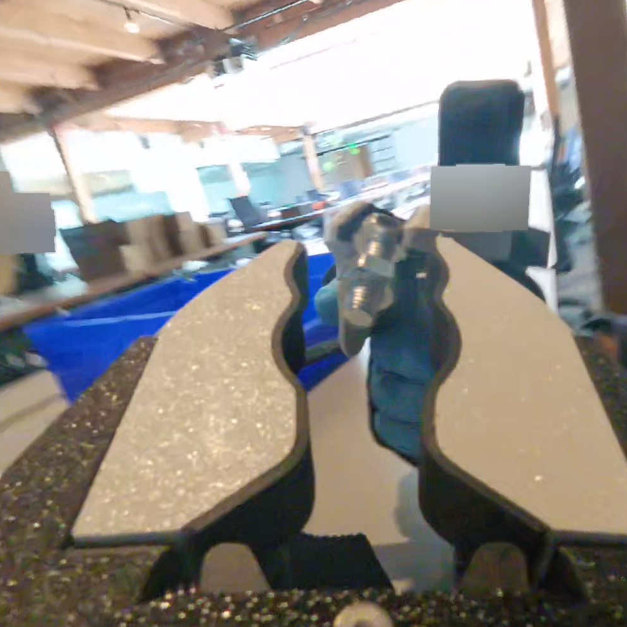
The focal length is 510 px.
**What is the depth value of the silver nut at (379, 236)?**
approx. 0.153 m

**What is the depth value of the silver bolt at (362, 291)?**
approx. 0.145 m

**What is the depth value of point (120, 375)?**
approx. 0.088 m

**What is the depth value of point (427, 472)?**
approx. 0.073 m

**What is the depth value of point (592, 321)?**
approx. 0.288 m

